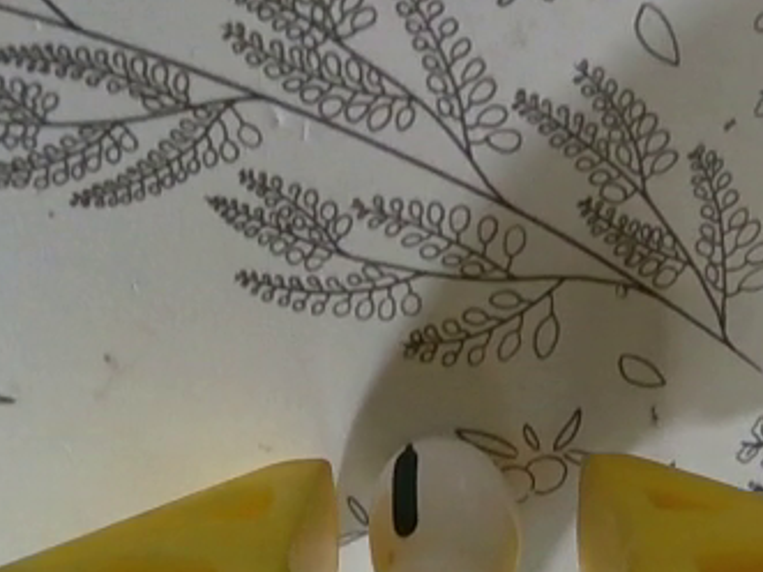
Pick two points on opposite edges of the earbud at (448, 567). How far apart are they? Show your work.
Actual span ~ 1.5 cm
Opposite edges: (372, 567), (519, 567)
Span in the image = 519 - 372 = 147 px
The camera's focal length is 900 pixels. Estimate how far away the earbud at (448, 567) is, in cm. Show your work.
Depth = focal length * actual span / span in the image = 900 * 1.5 / 147 = 9.2 cm
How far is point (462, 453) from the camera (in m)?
0.09
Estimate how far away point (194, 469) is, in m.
0.09
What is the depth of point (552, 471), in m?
0.10
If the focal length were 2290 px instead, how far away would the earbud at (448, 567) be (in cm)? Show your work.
Depth = focal length * actual span / span in the image = 2290 * 1.5 / 147 = 23.4 cm
